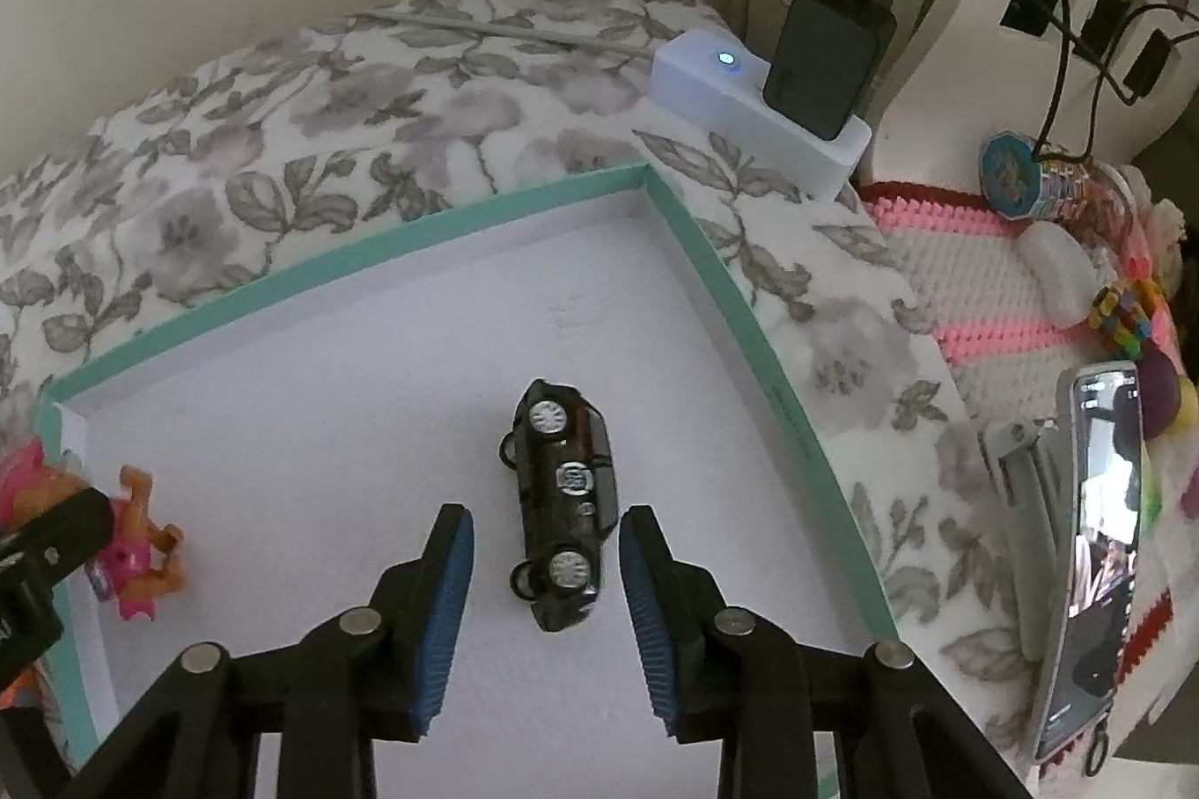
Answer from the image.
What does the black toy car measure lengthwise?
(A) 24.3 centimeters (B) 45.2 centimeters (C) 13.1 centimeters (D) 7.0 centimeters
D
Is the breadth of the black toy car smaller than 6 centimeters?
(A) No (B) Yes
B
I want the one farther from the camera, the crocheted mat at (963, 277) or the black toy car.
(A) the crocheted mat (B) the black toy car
A
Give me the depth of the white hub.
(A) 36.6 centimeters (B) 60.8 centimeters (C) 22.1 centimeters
C
